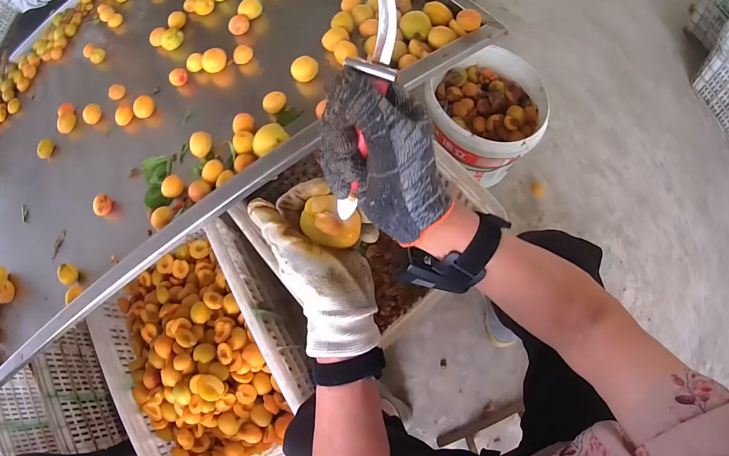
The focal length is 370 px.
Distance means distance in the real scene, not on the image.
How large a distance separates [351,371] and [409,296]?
1.574ft

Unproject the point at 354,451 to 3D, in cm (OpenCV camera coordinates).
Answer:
(-0.2, 19.6, 27.9)

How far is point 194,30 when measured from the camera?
635 millimetres

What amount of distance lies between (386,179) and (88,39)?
1002 mm

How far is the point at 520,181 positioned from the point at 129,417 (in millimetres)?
1024

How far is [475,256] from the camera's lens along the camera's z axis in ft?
0.87

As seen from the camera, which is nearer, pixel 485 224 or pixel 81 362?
pixel 485 224

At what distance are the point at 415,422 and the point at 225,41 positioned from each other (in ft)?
3.01

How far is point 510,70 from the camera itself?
71.9 centimetres

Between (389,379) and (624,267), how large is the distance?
668 mm

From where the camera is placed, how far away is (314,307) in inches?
11.08

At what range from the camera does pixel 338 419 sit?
0.28 metres

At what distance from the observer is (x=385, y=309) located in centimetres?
75.8

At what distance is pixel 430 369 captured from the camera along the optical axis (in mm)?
761

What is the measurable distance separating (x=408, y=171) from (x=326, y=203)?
98 mm

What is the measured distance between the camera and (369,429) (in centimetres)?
29.4

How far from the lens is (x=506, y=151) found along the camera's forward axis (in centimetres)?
65.7

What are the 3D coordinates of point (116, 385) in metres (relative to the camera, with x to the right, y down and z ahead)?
(-0.463, 0.308, 0.534)

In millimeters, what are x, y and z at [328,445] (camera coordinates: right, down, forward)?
(-25, 188, 276)
